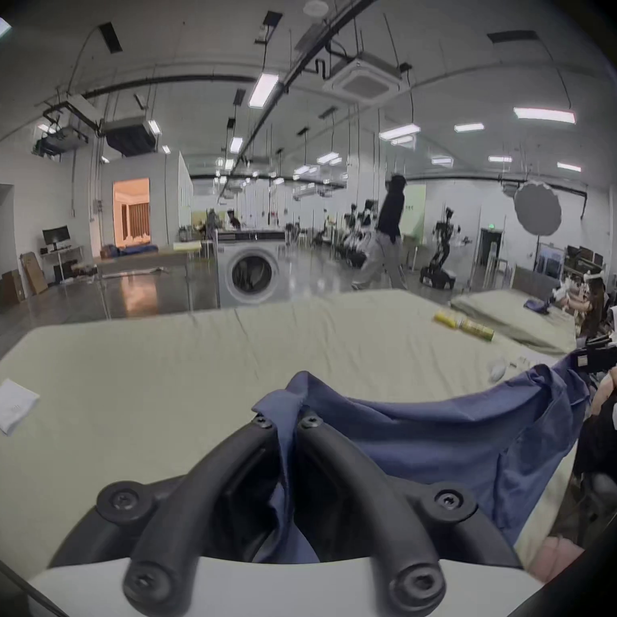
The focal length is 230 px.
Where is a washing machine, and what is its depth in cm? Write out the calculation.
Position in the image: (248, 256)
Opposite edges: (216, 269), (282, 265)
Size in the image = sqrt((282 - 216)^2 + (269 - 265)^2) = 66 px
Actual size ≈ 56.6 cm
Distance from the camera = focal length * actual size / size in the image = 230 * 56.6 / 66 = 197.2 cm
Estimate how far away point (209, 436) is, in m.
0.354
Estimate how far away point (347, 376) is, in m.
0.529
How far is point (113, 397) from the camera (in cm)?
39.4
